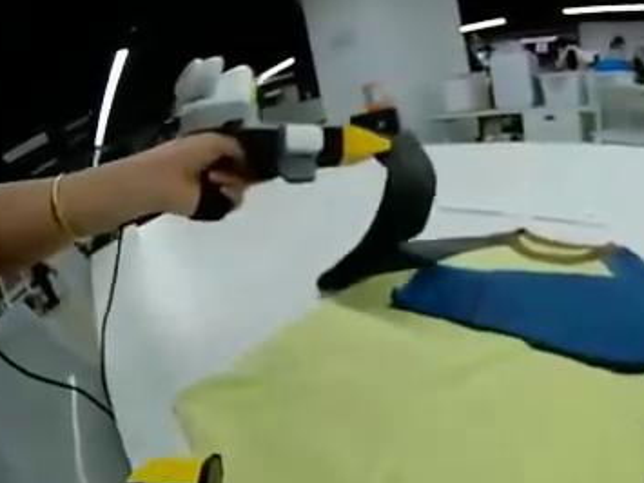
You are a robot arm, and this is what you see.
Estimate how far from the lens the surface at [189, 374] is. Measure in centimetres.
Measured from the camera, the surface at [189, 374] is 38.5 centimetres away.
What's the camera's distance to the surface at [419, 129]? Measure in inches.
The range from the camera to the surface at [419, 129] is 119.4 inches.
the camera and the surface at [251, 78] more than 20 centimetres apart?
Yes.
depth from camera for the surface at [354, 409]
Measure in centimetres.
In camera coordinates, the surface at [354, 409] has a depth of 26.4 centimetres.
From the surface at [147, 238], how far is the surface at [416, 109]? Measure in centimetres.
The surface at [416, 109] lies at a distance from the surface at [147, 238] of about 243.9 centimetres.
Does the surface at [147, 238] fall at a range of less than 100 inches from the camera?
Yes.
